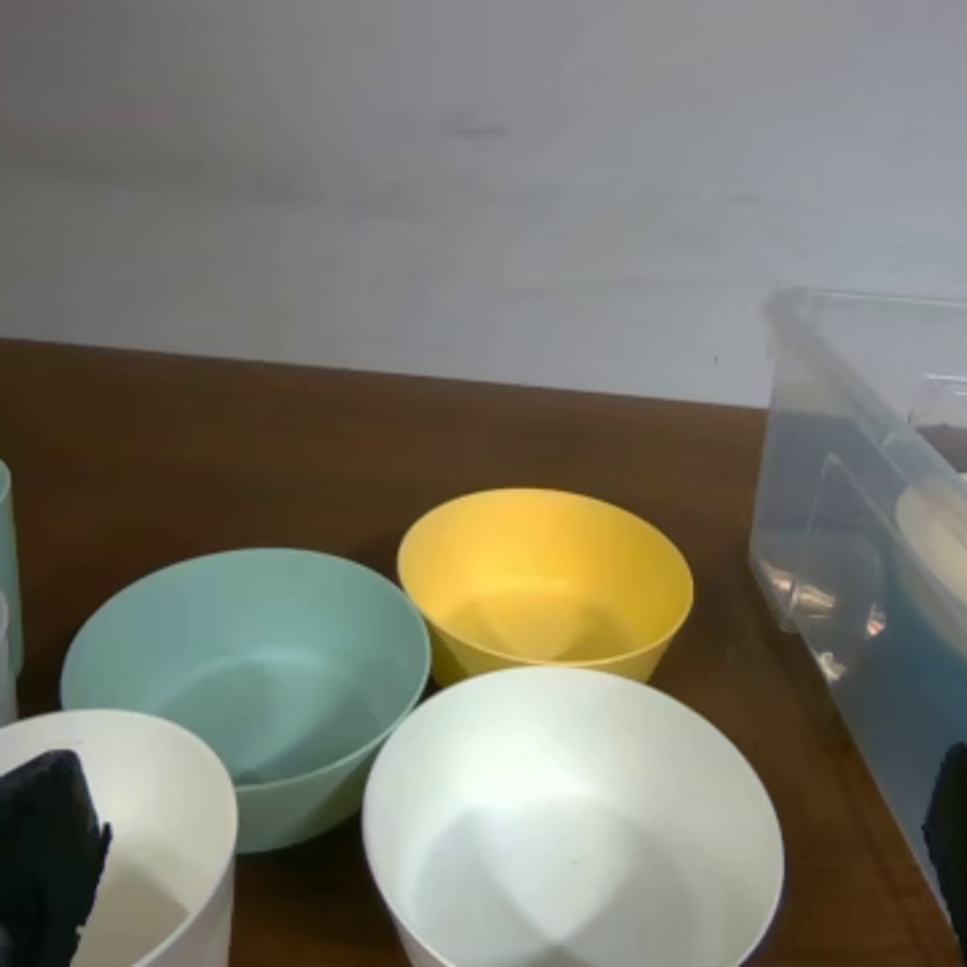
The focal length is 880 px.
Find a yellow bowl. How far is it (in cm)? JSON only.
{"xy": [549, 581], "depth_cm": 41.0}
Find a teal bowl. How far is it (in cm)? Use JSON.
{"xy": [261, 646], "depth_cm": 34.8}
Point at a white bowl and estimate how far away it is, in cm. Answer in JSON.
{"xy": [578, 842], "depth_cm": 28.7}
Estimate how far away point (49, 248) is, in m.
0.585
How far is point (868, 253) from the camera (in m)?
0.578
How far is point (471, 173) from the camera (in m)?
0.557
